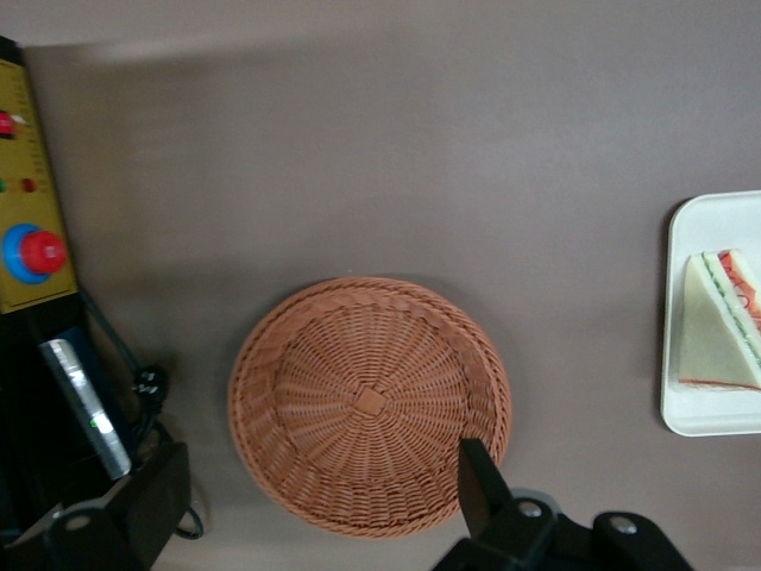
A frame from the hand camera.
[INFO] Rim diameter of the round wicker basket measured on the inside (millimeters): 274
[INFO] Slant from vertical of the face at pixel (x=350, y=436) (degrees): 88
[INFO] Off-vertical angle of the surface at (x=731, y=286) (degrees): 52
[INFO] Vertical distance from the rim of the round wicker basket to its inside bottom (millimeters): 44
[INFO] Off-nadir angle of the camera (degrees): 12
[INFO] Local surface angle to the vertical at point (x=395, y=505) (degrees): 35
